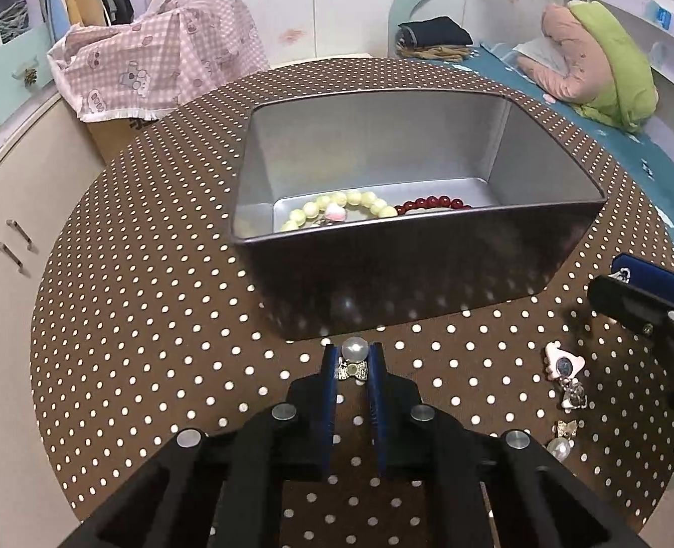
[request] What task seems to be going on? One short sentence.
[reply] A gripper seems to be picking up small jewelry pieces, probably to put them in the metal container.
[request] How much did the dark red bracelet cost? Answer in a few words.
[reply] Can't tell from the photo.
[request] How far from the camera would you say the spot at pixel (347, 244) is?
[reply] 9.0 centimetres
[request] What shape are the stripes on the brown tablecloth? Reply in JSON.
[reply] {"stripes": false, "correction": "The brown tablecloth has white polka dots, not stripes."}
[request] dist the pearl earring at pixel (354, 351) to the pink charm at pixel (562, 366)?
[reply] 10.0 centimetres
